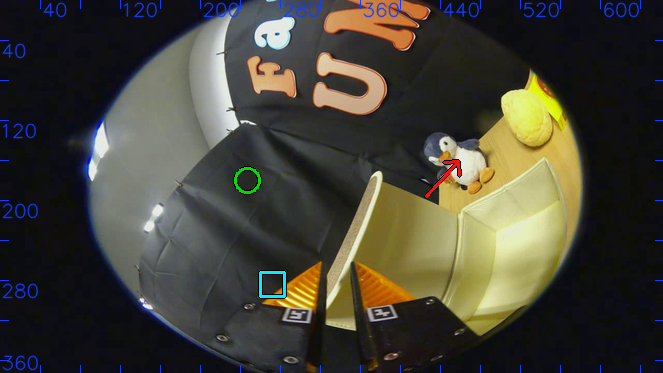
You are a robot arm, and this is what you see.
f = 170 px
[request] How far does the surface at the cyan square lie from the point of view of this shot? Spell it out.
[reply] Fifty-eight centimetres
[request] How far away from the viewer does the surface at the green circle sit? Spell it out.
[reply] Eighty-one centimetres
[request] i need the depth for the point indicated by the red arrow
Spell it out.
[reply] Thirty-eight centimetres
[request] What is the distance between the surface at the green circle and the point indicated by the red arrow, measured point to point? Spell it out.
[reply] Ninety-two centimetres
